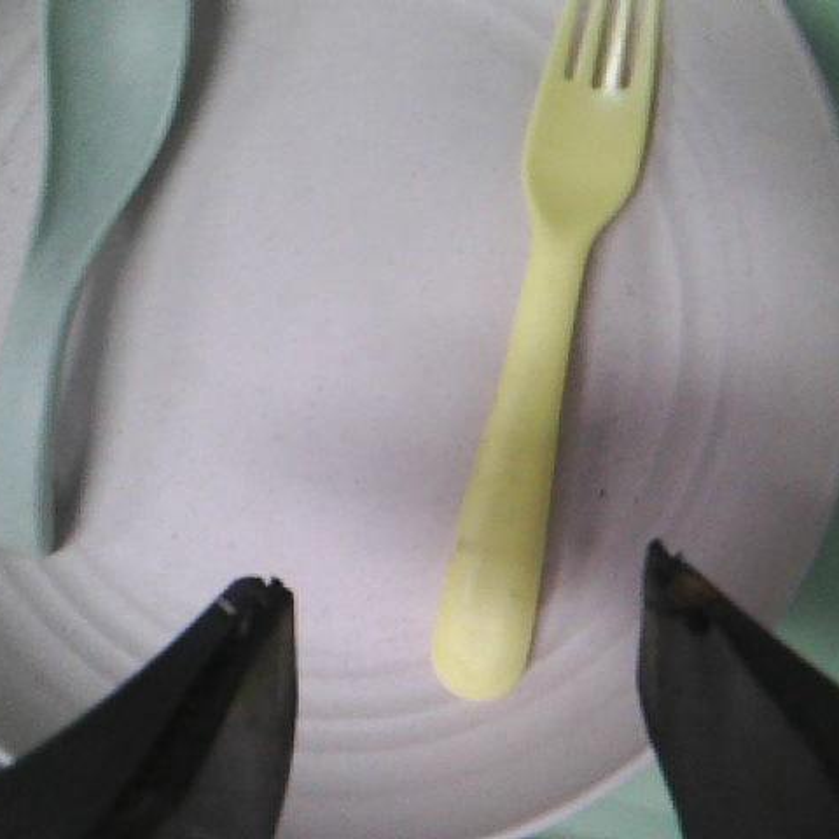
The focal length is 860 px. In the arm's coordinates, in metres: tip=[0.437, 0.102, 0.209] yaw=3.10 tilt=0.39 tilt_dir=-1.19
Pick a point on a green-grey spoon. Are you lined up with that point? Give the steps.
Green-grey spoon: pixel (114, 53)
Going straight down, the gripper lands at: (521, 540)
Gap right in the picture: about -0.093 m
Gap up in the picture: about 0.115 m
Picture right, in the arm's axes = (cos(yaw), sin(yaw)) = (cos(3.10), sin(3.10)) = (-0.999, 0.042)
Picture up, in the arm's axes = (-sin(yaw), cos(yaw)) = (-0.042, -0.999)
Move = gap right * picture right + gap up * picture up = -0.093 * (-0.999, 0.042) + 0.115 * (-0.042, -0.999) = (0.088, -0.119) m
Goal = tip + move = (0.437, 0.102) + (0.088, -0.119) = (0.525, -0.017) m
Length of the move = sqrt(0.088^2 + (-0.119)^2) = 0.148 m
Lined up (within 0.02 m)? 0.148 >= 0.02, so no
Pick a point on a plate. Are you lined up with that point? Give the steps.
Plate: pixel (285, 353)
Going straight down, the gripper lands at: (521, 540)
Gap right in the picture: about -0.056 m
Gap up in the picture: about 0.044 m
Picture right, in the arm's axes = (cos(yaw), sin(yaw)) = (cos(3.10), sin(3.10)) = (-0.999, 0.042)
Picture up, in the arm's axes = (-sin(yaw), cos(yaw)) = (-0.042, -0.999)
Move = gap right * picture right + gap up * picture up = -0.056 * (-0.999, 0.042) + 0.044 * (-0.042, -0.999) = (0.054, -0.046) m
Goal = tip + move = (0.437, 0.102) + (0.054, -0.046) = (0.491, 0.056) m
Length of the move = sqrt(0.054^2 + (-0.046)^2) = 0.071 m
Lined up (within 0.02 m)? 0.071 >= 0.02, so no
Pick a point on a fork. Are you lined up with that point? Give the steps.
Fork: pixel (593, 114)
Going straight down, the gripper lands at: (521, 540)
Gap right in the picture: about 0.018 m
Gap up in the picture: about 0.093 m
Picture right, in the arm's axes = (cos(yaw), sin(yaw)) = (cos(3.10), sin(3.10)) = (-0.999, 0.042)
Picture up, in the arm's axes = (-sin(yaw), cos(yaw)) = (-0.042, -0.999)
Move = gap right * picture right + gap up * picture up = 0.018 * (-0.999, 0.042) + 0.093 * (-0.042, -0.999) = (-0.022, -0.092) m
Goal = tip + move = (0.437, 0.102) + (-0.022, -0.092) = (0.415, 0.010) m
Length of the move = sqrt((-0.022)^2 + (-0.092)^2) = 0.095 m
Lined up (within 0.02 m)? 0.095 >= 0.02, so no
